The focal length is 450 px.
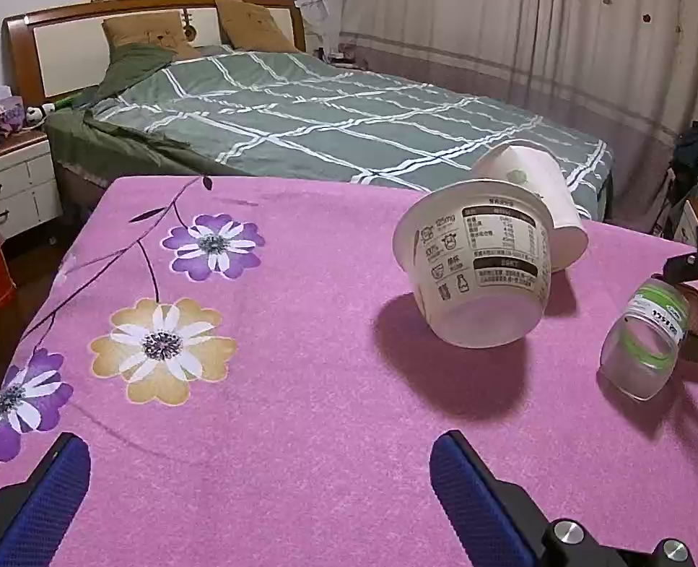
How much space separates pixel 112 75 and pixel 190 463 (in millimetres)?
1893

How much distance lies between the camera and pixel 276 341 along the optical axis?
220mm

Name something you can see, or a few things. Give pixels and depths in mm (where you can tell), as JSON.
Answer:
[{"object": "small clear bottle", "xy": [645, 342]}, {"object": "paper cup", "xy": [541, 190]}, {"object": "white yogurt tub", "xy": [476, 266], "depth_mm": 200}, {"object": "green plaid bed", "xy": [331, 118], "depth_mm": 1393}, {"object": "pink flowered table", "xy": [259, 422], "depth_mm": 178}]

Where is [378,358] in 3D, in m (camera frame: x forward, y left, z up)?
(0.222, -0.015, -0.037)

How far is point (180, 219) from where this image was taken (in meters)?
0.291

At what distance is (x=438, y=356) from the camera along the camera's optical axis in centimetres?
23.0

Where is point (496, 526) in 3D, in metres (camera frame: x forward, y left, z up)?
(0.076, -0.032, -0.046)

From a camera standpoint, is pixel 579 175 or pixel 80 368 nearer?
pixel 80 368

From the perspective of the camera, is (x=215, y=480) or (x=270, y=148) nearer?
(x=215, y=480)

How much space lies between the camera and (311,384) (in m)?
0.201

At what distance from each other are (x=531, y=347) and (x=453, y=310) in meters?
0.075

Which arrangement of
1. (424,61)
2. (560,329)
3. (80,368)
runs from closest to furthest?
1. (80,368)
2. (560,329)
3. (424,61)

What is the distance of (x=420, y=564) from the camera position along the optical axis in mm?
136

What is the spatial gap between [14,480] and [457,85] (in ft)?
10.744

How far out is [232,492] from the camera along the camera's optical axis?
0.488 ft

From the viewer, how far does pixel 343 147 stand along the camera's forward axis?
3.609 feet

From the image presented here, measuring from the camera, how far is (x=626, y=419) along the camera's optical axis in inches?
8.23

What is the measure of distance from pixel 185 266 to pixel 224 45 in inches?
94.14
